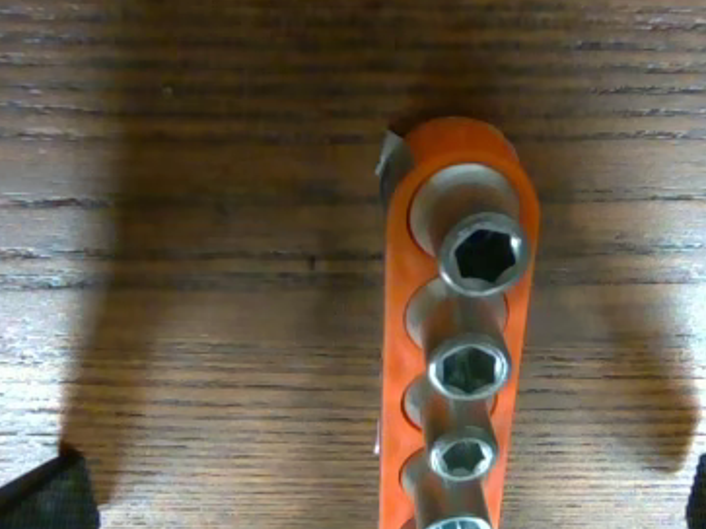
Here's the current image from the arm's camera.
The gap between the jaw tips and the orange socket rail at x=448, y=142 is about 5.5 centimeters.
